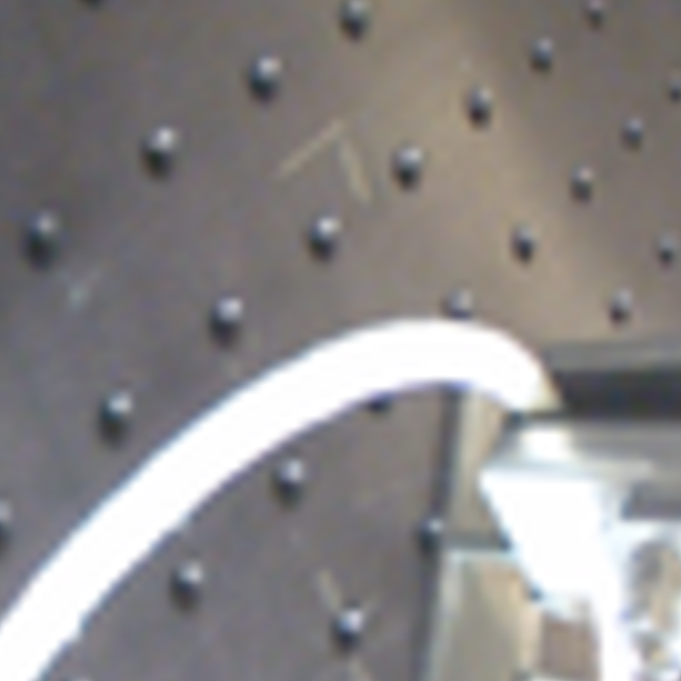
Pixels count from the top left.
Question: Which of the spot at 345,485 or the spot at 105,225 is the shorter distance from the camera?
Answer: The spot at 105,225 sits closer.

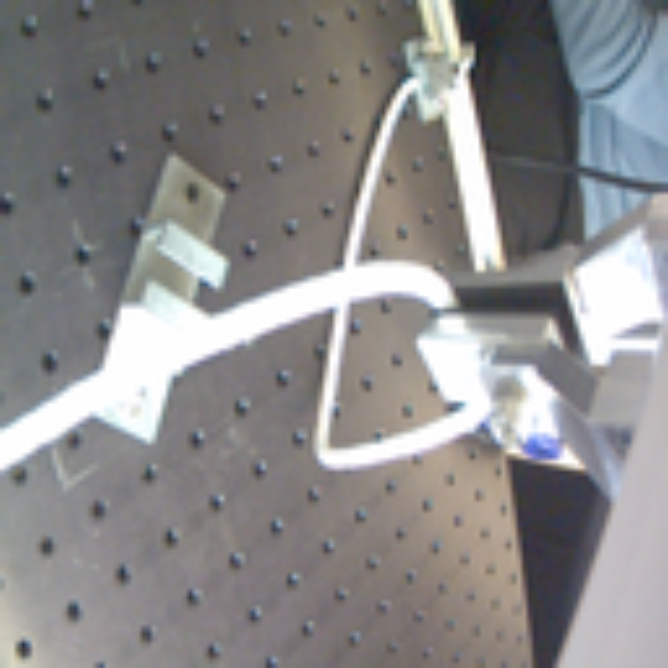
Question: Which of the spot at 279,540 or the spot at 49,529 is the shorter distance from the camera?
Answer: The spot at 49,529 sits closer.

